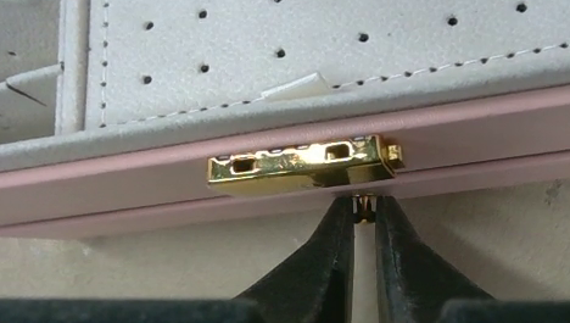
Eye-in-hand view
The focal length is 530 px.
Find which of point (152,120) and point (18,32) lies farther from the camera.
(A) point (152,120) (B) point (18,32)
(B) point (18,32)
Can you tell how far point (273,4) is from the camera?
(A) 15.4 centimeters (B) 5.0 centimeters (C) 10.6 centimeters (D) 7.3 centimeters
(C) 10.6 centimeters
Is point (398,56) more than 5 centimeters from where the picture was taken?
(A) Yes (B) No
(A) Yes
Depth to point (346,84), please.
(A) 14.0 centimeters (B) 9.6 centimeters
(B) 9.6 centimeters
Where along the depth axis is point (24,44), counting from the camera?
(A) 6.9 centimeters (B) 14.0 centimeters (C) 28.3 centimeters
(B) 14.0 centimeters
I'd like the distance from the camera to point (563,14).
(A) 8.6 centimeters (B) 4.1 centimeters
(A) 8.6 centimeters
Please estimate how far point (152,120) lies from point (563,14).
(A) 7.5 centimeters (B) 15.2 centimeters (C) 3.7 centimeters (D) 30.6 centimeters
(A) 7.5 centimeters
